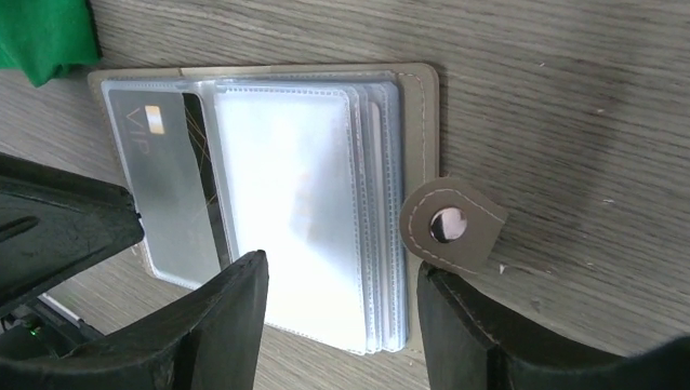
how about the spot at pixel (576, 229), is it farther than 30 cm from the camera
No.
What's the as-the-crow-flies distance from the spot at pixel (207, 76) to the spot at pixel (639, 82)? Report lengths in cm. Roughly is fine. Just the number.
14
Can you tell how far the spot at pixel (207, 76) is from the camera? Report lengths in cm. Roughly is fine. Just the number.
18
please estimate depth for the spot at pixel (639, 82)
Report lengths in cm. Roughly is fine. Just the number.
11
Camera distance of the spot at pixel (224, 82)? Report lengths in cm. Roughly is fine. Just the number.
16
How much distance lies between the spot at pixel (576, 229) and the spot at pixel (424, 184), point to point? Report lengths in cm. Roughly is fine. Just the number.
4
